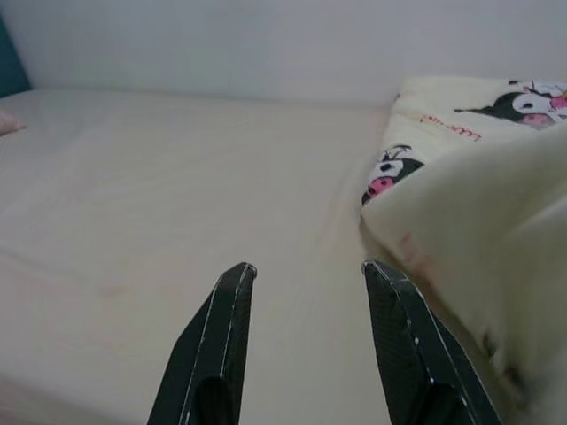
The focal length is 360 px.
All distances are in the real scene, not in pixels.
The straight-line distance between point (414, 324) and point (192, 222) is 52.6 centimetres.
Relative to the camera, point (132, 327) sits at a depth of 41.2 centimetres.
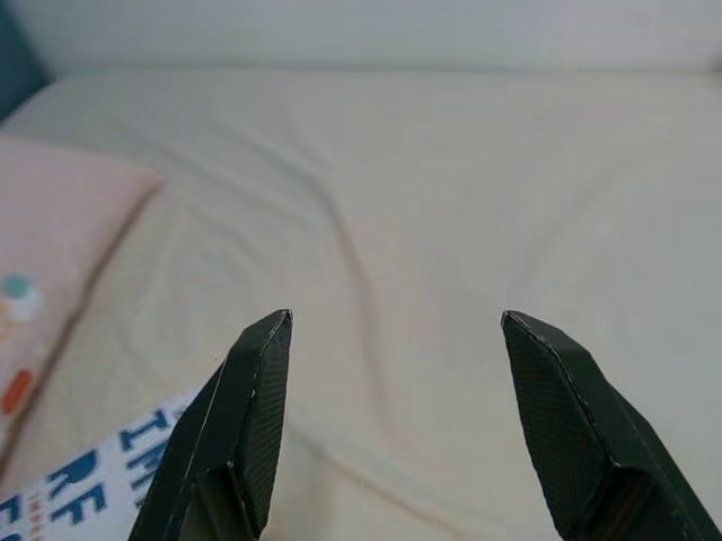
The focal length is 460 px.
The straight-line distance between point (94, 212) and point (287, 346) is 51.8 centimetres.
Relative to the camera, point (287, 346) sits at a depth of 10.6 centimetres.
